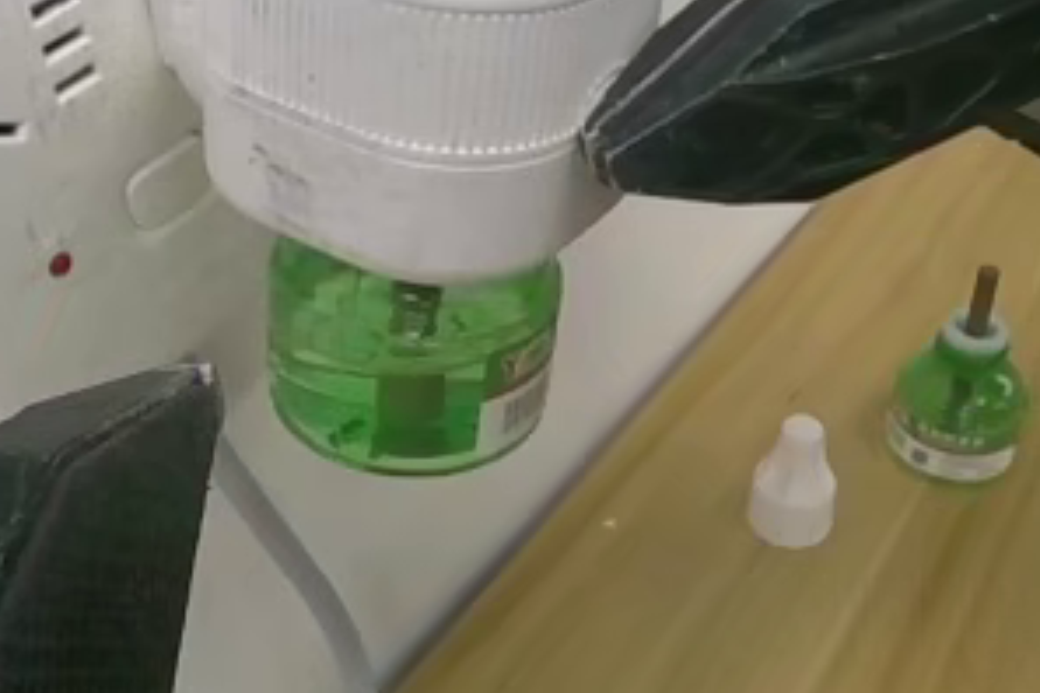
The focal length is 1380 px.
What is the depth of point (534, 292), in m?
0.19
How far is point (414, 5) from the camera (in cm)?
15.5
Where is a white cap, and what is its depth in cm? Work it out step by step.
Pixel: (789, 488)
Edge pixels: (791, 418), (791, 547)
Size in the image = 547 - 418 = 129 px
Physical size ~ 4.0 cm
Distance = focal length * physical size / size in the image = 1380 * 4.0 / 129 = 42.8 cm
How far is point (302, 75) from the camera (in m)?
0.17
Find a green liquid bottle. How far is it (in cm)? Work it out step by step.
Pixel: (400, 355)
Edge pixels: (269, 352), (548, 371)
Size in the image = sqrt((548 - 269)**2 + (371 - 352)**2) = 280 px
Physical size ~ 4.1 cm
Distance = focal length * physical size / size in the image = 1380 * 4.1 / 280 = 20.2 cm
